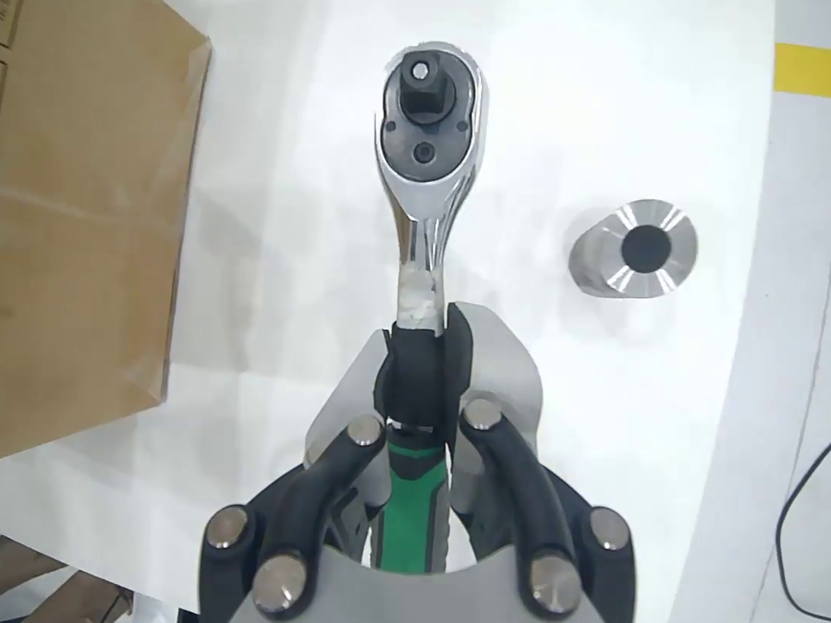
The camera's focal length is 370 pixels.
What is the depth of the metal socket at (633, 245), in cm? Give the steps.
True span: about 3.9 cm
Edges: (633, 201), (633, 298)
Span in pixels = 298 - 201 = 97 px
Depth = focal length * true span / span in pixels = 370 * 3.9 / 97 = 14.9 cm
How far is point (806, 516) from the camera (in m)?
0.690
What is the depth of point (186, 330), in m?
0.239
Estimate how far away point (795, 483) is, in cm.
68.4
